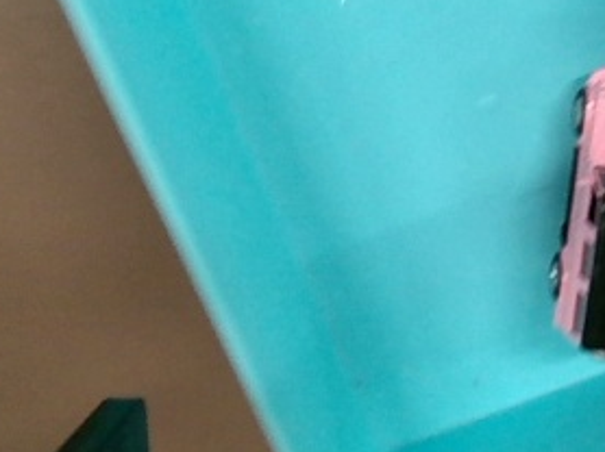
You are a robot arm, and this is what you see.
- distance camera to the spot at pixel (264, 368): 0.31 meters
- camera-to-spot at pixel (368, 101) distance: 0.37 meters
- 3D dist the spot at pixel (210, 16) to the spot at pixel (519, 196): 0.16 meters
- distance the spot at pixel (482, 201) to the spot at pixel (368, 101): 0.07 meters
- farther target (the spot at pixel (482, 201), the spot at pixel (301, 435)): The spot at pixel (482, 201)
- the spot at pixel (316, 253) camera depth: 0.40 meters
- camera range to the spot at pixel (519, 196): 0.38 meters
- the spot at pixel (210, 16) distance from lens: 0.37 meters
